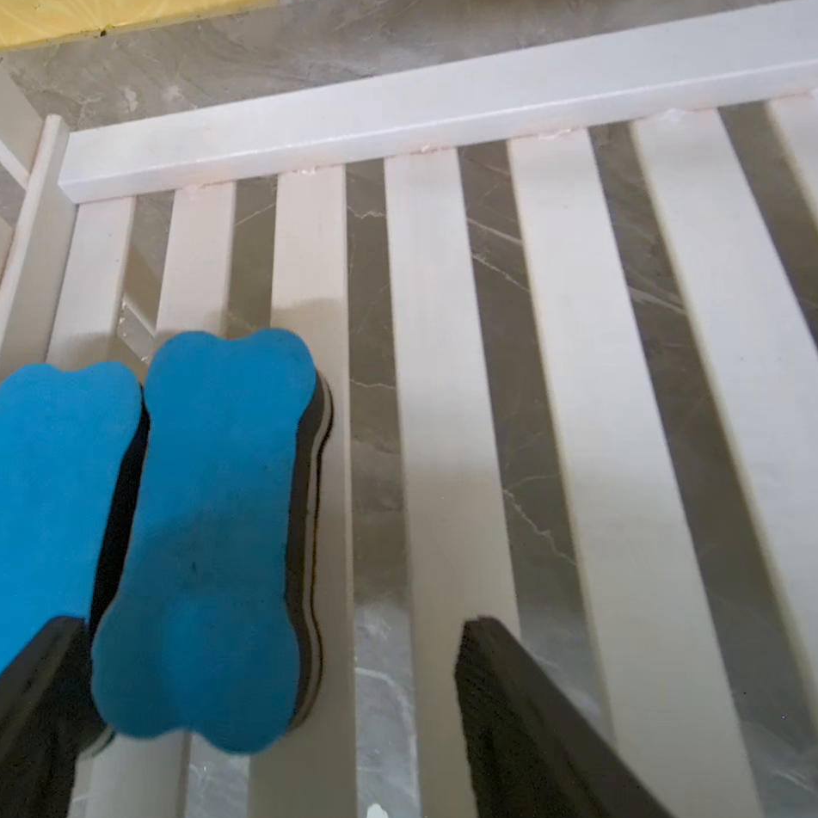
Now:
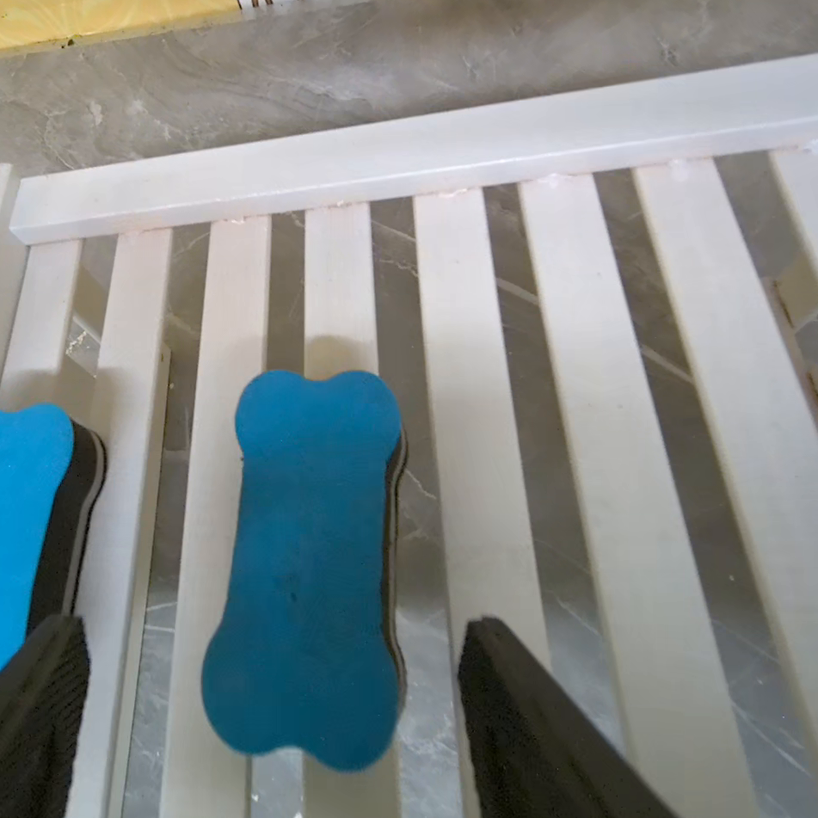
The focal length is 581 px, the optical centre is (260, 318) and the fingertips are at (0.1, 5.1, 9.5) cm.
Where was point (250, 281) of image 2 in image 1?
[325, 240]
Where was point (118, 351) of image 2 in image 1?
[179, 314]
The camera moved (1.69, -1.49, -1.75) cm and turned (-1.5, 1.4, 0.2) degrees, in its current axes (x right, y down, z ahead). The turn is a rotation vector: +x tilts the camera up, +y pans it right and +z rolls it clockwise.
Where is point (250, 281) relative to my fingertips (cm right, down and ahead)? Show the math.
Same point in image 1: (325, 240)
Lens distortion: small
Corrected for the turn = (325, 240) rotated by (1.5, -1.4, -0.2) degrees = (311, 224)
Parallax in x = 311 - 250 = 61 px
Pixels from centre = 311 - 260 = 51 px
Depth = (focal length * move right - pixels from centre * move ahead) / parallax = (581 * 1.69 - 51 * (-1.75)) / 61 = (981.89 - (-89.25)) / 61 = 1071.14 / 61 = 17.6 cm
Right of the camera = (x - centre x) * depth / focal length = (250 - 260) * 17.6 / 581 = -0.3 cm
Down from the camera = (y - centre y) * depth / focal length = (281 - 318) * 17.6 / 581 = -1.1 cm
Offset = (right, down, depth) - fingertips = (-0.3, -1.1, 17.6) - (0.1, 5.1, 9.5) = (-0.4, -6.2, 8.1) cm
If I closed now, would that point be between the fingertips? no
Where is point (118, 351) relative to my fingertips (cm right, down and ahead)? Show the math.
Same point in image 1: (179, 314)
Lens distortion: small
Corrected for the turn = (179, 314) rotated by (1.5, -1.4, -0.2) degrees = (164, 299)
Parallax in y = 299 - 351 = -52 px
Pixels from centre = 299 - 318 = -19 px
Depth = (focal length * move down - pixels from centre * move ahead) / parallax = (581 * (-1.49) - (-19) * (-1.75)) / (-52) = (-865.69 - 33.25) / (-52) = -898.94 / (-52) = 17.3 cm
Right of the camera = (x - centre x) * depth / focal length = (118 - 260) * 17.3 / 581 = -4.2 cm
Down from the camera = (y - centre y) * depth / focal length = (351 - 318) * 17.3 / 581 = 1.0 cm
Offset = (right, down, depth) - fingertips = (-4.2, 1.0, 17.3) - (0.1, 5.1, 9.5) = (-4.3, -4.1, 7.8) cm
If I closed now, would that point be between the fingertips? no
